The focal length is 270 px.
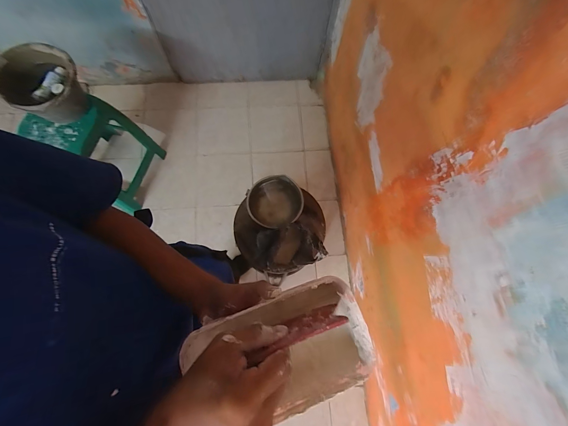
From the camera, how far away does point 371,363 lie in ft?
0.894

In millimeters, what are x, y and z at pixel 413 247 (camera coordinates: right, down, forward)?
(353, 94, 727)

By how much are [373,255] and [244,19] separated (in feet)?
3.767

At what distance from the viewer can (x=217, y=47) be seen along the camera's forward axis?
1.322 m

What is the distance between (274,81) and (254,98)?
0.148 m

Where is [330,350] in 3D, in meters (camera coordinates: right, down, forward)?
(0.055, 0.163, 0.315)

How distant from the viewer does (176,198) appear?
1377mm

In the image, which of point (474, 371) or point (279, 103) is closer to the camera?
point (474, 371)

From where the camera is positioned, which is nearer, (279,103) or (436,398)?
(436,398)

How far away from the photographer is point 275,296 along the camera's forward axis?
276mm

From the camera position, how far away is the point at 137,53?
1319mm

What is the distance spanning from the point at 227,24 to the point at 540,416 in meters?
1.550

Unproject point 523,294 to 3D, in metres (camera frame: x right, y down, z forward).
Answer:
(0.363, 0.124, 0.403)

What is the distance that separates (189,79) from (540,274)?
64.54 inches

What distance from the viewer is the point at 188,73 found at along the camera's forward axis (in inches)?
57.02

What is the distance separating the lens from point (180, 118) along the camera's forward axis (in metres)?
1.480

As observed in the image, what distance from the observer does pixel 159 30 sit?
1.220m

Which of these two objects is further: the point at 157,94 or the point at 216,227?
the point at 157,94

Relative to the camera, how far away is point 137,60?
1.348 m

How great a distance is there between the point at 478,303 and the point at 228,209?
108.7cm

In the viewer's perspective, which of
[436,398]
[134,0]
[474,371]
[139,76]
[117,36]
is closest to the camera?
[474,371]

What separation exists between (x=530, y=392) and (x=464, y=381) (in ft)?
0.504

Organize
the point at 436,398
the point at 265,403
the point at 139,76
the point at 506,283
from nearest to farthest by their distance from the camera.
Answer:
the point at 265,403 → the point at 506,283 → the point at 436,398 → the point at 139,76
